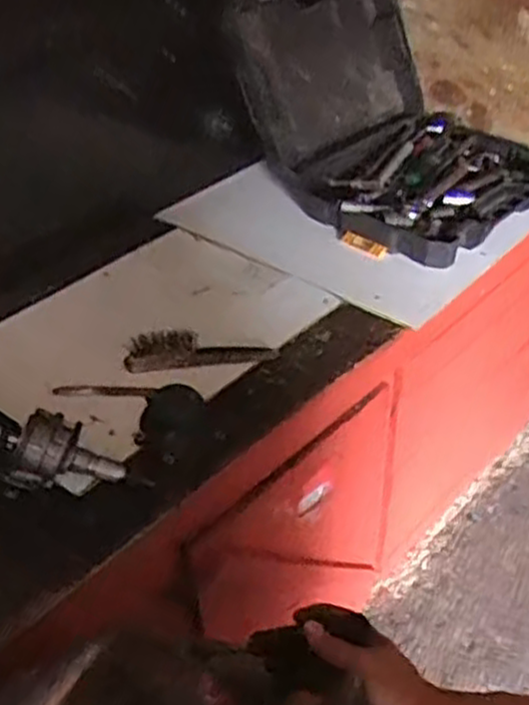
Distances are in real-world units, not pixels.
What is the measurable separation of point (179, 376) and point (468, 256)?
0.541m

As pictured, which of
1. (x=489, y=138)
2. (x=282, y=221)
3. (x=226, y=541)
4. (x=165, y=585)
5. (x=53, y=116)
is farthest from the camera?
(x=489, y=138)

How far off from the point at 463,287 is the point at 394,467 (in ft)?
1.235

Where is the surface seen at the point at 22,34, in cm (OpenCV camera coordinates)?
(-35.0, -46.2, 120.5)

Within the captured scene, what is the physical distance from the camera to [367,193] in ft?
4.565

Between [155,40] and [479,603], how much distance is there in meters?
1.189

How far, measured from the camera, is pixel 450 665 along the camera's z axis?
147.6cm

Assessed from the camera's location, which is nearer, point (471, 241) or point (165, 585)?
point (165, 585)

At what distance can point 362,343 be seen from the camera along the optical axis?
3.882ft

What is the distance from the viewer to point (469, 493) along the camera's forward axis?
1754mm

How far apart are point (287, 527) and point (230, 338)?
33.6 cm

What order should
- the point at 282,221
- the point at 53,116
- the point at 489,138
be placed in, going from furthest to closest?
the point at 489,138
the point at 282,221
the point at 53,116

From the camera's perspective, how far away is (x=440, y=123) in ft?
5.324

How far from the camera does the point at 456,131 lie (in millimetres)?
1597

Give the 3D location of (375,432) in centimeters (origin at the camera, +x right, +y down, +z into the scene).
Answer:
(19.2, 13.8, 135.8)

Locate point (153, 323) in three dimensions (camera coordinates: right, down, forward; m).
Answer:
(-0.179, -0.046, 1.307)

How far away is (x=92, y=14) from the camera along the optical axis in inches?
47.73

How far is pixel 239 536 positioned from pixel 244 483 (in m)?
0.076

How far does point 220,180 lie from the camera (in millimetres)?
1451

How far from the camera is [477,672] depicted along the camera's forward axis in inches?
57.72

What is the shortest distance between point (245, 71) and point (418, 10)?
1.505 ft

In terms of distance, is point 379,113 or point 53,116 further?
point 379,113

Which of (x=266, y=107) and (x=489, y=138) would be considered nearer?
(x=266, y=107)
